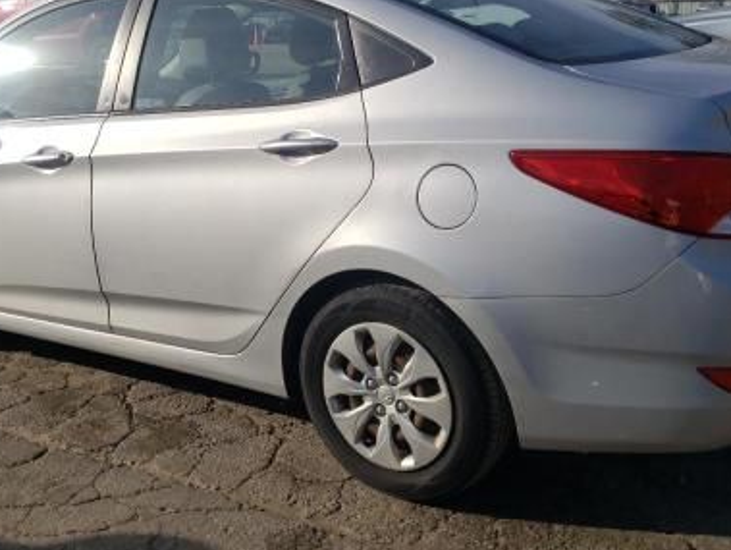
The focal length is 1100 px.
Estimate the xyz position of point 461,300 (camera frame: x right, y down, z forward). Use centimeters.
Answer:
(25, 7, 293)

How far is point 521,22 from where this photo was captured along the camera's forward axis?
3.42m

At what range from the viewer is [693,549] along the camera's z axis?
3.01 m

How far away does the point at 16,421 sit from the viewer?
395 cm

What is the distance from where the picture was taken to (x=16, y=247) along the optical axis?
4.04 meters

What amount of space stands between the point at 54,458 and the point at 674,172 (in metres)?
2.18

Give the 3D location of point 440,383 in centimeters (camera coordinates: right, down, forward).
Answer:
(21, 30, 305)

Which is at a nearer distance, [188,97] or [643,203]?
[643,203]

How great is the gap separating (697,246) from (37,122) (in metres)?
2.42

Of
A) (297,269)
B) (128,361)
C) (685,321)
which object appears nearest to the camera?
(685,321)

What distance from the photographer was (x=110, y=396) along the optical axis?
415cm

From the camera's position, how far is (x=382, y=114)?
3117 millimetres

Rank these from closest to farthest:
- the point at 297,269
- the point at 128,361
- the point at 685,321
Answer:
the point at 685,321 < the point at 297,269 < the point at 128,361

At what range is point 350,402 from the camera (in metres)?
3.26

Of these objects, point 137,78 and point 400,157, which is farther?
point 137,78

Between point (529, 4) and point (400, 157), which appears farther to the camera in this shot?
point (529, 4)

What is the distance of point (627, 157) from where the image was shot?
2767mm

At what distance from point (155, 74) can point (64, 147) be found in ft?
1.38

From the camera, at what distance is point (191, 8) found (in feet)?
12.3

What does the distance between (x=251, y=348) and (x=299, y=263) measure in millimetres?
390

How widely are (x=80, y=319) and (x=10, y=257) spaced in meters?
0.39

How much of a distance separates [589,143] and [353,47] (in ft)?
2.74

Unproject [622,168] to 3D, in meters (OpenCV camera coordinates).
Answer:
(0.64, -0.26, 2.77)
